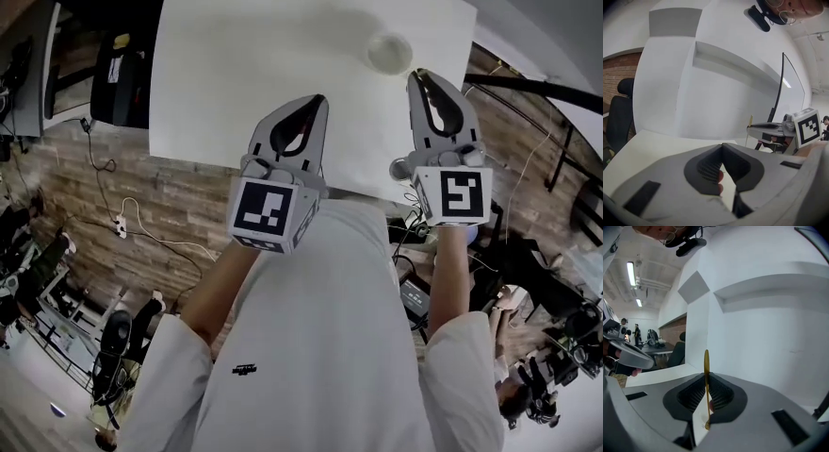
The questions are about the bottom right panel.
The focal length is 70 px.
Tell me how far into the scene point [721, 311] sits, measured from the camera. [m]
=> The distance from the camera to point [721, 311] is 0.577 metres.
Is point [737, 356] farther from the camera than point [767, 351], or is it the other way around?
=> Comparing how far point [737, 356] and point [767, 351] are from the camera, the farther is point [737, 356].
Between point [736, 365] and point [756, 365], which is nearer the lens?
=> Of point [756, 365] and point [736, 365], the camera is closer to point [756, 365].
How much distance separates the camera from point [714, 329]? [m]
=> The distance from the camera to point [714, 329] is 0.541 metres.
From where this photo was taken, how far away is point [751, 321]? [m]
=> Point [751, 321] appears at a camera distance of 0.456 metres.
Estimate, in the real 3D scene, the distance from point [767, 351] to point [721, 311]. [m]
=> The distance separating point [767, 351] and point [721, 311] is roughly 0.475 metres.
